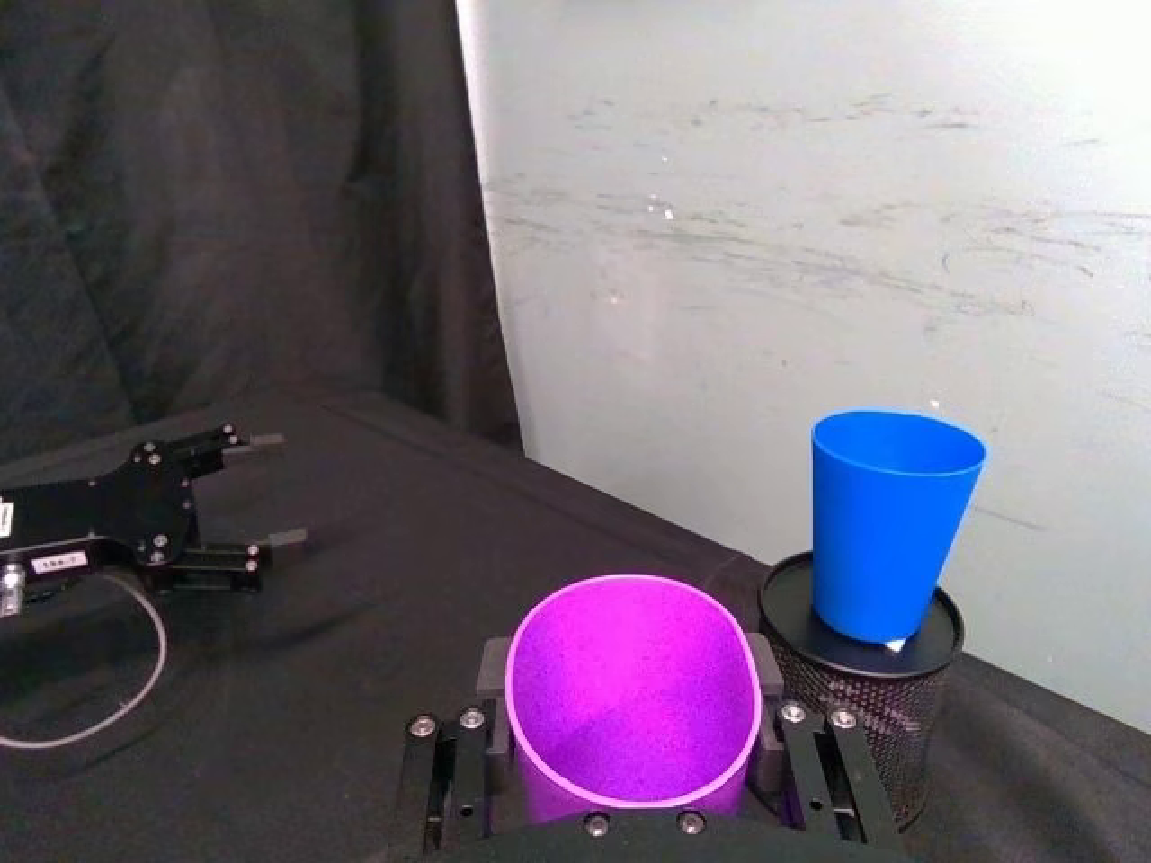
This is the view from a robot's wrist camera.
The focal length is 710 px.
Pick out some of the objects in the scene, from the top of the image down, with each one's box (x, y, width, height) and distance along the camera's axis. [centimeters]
1. blue cup: [811, 410, 175, 234], 25.0 cm
2. black mesh pen holder: [759, 552, 205, 277], 27.2 cm

